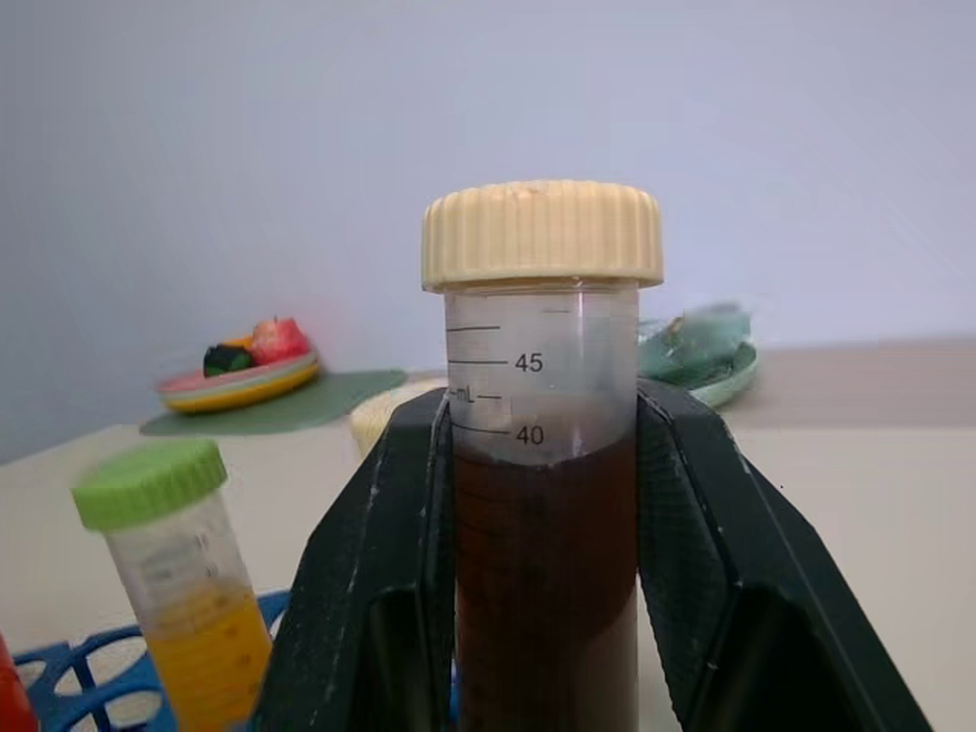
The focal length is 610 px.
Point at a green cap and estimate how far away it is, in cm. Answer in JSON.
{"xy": [141, 487], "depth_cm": 14.2}
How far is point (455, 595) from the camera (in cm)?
8.0
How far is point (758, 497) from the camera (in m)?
0.07
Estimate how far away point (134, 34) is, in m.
0.79
